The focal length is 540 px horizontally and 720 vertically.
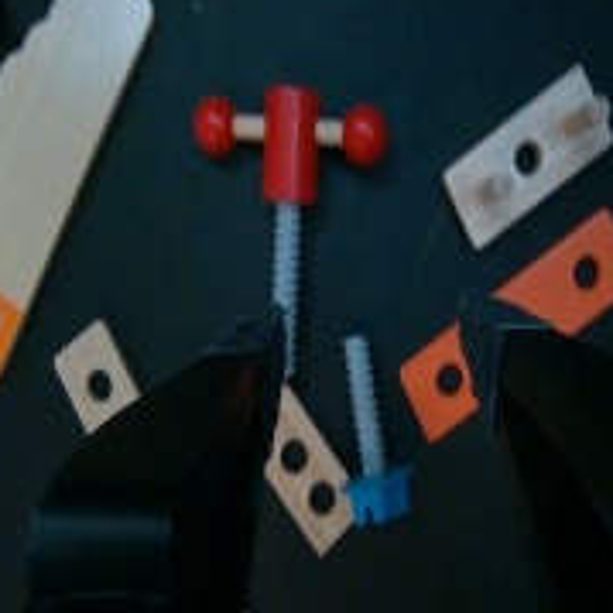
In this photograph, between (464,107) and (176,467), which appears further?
(464,107)

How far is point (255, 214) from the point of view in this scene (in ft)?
0.82

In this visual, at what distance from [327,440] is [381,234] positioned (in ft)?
0.25

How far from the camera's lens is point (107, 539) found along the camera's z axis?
7.4 centimetres

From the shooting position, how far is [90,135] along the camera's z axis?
248 mm

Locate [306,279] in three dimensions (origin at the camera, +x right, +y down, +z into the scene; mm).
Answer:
(0, -10, 249)

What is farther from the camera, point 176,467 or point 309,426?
point 309,426

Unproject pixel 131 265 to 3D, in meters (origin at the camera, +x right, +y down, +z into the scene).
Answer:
(-0.082, -0.015, 0.259)

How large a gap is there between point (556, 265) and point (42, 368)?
0.24m

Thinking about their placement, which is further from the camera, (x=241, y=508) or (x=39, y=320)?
(x=39, y=320)

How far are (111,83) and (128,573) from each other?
210 mm

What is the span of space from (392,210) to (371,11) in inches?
2.69

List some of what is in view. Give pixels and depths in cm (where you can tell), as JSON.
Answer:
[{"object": "blue screw", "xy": [364, 457]}, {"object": "red T-handled screw", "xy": [285, 138], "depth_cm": 22.5}, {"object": "toy saw", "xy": [29, 131], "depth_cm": 25.1}]

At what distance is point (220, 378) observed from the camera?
10.5 centimetres

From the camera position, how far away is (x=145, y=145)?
254 mm

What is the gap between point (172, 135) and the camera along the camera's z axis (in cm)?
25.2

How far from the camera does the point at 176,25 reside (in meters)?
0.25

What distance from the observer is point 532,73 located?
23.0cm
